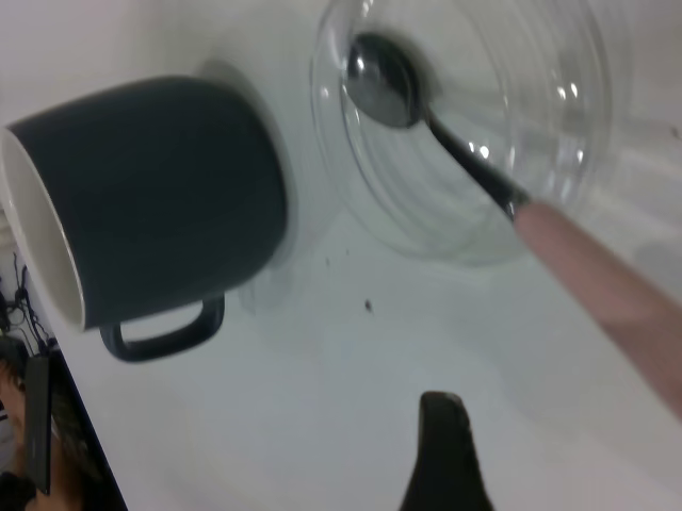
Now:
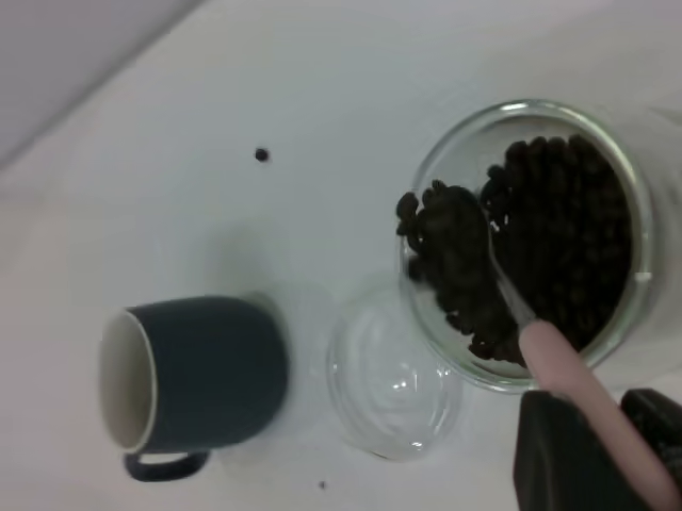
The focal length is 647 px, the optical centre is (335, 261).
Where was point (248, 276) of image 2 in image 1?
[195, 47]
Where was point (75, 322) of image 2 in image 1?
hidden
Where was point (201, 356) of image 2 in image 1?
[130, 164]
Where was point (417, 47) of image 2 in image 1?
out of view
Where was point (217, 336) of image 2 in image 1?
[151, 132]
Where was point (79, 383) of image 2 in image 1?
hidden
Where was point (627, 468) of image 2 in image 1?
on the gripper
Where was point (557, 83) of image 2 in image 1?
out of view
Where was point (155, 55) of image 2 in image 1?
out of view
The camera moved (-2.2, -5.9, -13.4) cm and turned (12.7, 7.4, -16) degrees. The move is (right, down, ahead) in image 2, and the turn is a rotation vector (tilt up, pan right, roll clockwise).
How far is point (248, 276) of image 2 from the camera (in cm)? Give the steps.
Match in image 1: (195, 47)
Lens distortion: small
With the camera's turn undone = (195, 47) rotated by (-12.7, -7.4, 16) degrees = (160, 151)
Shift in y = 151 − 276 = -125 px
Pixels from centre = 151 − 261 = -110 px
Depth = (focal length × move down − pixels from centre × move ahead) ÷ shift = (647 × (-5.9) − (-110) × (-13.4)) ÷ (-125) = (-3817.3 − 1474) ÷ (-125) = -5291.3 ÷ (-125) = 42.3 cm
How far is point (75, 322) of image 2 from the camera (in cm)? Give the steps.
Match in image 1: hidden, so can't triangulate
Depth by eye ≈ 64.0 cm
